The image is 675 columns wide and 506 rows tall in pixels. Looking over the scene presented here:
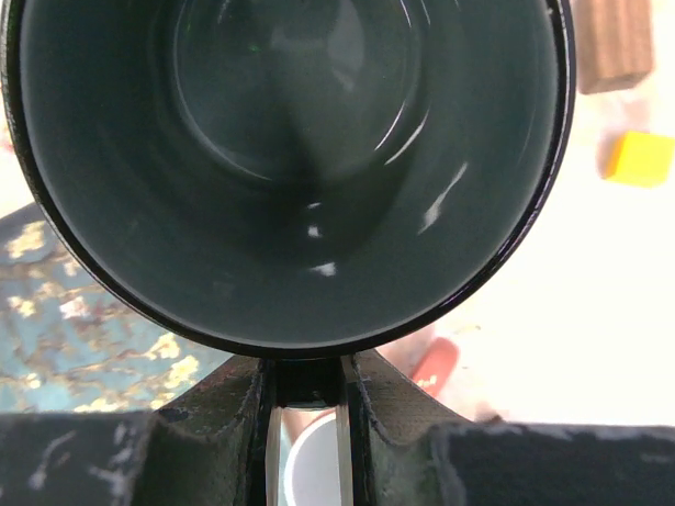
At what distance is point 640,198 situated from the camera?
11.40 inches

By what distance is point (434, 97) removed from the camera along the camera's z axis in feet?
0.38

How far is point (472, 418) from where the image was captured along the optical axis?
1.034ft

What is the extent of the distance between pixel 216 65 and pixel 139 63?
2.5 cm

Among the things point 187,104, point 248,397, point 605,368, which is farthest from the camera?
point 605,368

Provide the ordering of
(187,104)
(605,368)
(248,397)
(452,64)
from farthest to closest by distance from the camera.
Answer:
(605,368), (187,104), (452,64), (248,397)

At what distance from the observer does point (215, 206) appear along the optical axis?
0.12 m

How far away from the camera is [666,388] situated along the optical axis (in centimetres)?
28.7

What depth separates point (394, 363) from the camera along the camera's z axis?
1.073 ft

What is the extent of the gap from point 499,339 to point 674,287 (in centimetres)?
10.5

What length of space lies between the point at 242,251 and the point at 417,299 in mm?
44

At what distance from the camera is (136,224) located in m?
0.10

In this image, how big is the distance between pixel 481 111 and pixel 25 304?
1.412 feet

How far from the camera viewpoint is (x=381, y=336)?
9.4cm

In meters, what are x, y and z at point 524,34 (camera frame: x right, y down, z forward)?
(0.033, -0.039, 0.085)

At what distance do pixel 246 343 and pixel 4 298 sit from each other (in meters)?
0.42

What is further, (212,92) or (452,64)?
(212,92)

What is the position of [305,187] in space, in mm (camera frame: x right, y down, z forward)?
(-9, -19, 136)

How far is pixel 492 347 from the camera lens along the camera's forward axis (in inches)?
12.26

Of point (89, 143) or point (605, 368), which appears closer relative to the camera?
point (89, 143)

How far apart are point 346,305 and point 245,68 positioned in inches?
2.93

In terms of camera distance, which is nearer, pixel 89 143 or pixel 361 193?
pixel 89 143

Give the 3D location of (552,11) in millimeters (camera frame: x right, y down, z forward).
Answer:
(35, -40, 78)
